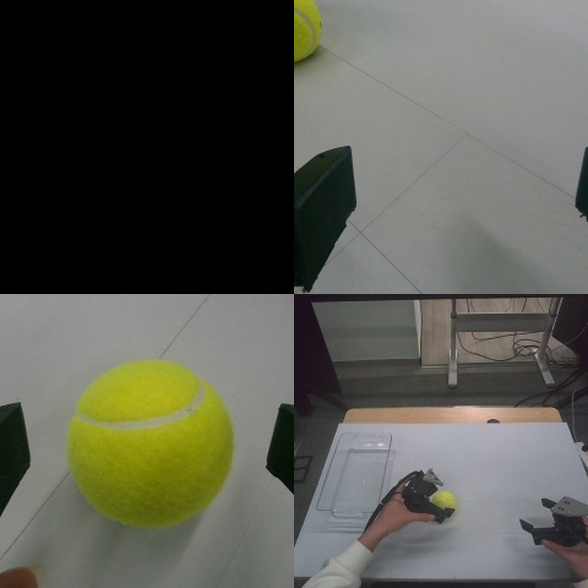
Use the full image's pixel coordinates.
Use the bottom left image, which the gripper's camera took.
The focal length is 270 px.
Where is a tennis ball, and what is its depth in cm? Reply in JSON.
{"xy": [150, 443], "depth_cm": 8.1}
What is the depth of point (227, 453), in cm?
9.4
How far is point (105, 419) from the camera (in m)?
0.09
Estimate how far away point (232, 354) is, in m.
0.17
